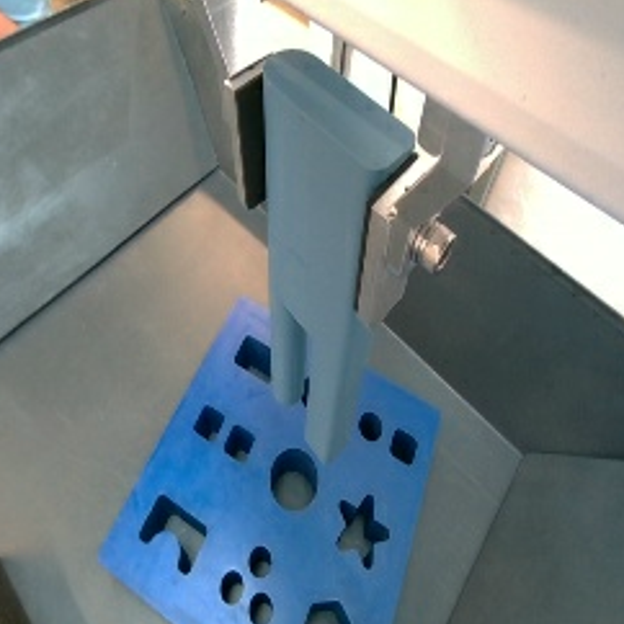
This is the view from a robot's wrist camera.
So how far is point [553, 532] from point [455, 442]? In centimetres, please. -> That's roughly 10.6 centimetres.
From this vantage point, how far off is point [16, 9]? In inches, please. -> Somewhere near 23.5 inches.
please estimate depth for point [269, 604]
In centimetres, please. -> Somewhere near 32.9 centimetres.
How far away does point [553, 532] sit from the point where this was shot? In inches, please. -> The camera is 14.1 inches from point [553, 532].
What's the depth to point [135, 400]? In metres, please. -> The depth is 0.428 metres.
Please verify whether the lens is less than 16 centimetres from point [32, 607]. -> no
